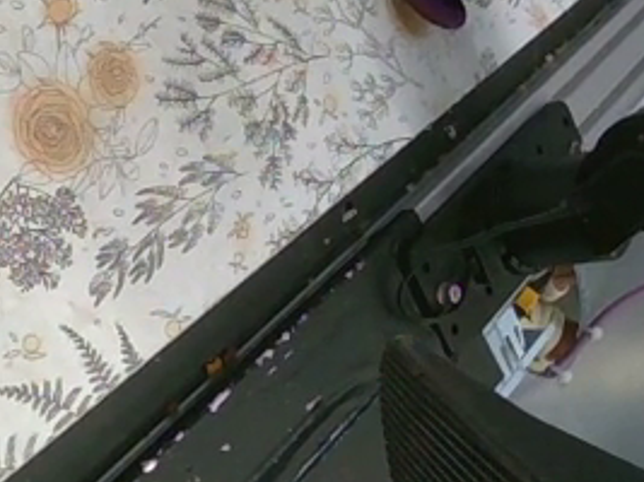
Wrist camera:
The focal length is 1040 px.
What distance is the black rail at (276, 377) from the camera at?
The black rail at (276, 377) sits about 19.8 inches away.
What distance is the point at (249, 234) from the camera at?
The point at (249, 234) sits about 19.7 inches away.
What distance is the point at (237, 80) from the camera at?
The point at (237, 80) sits about 19.9 inches away.
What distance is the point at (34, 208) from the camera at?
The point at (34, 208) sits about 16.4 inches away.
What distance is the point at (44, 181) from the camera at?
The point at (44, 181) sits about 16.6 inches away.
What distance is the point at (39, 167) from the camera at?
The point at (39, 167) sits about 16.5 inches away.
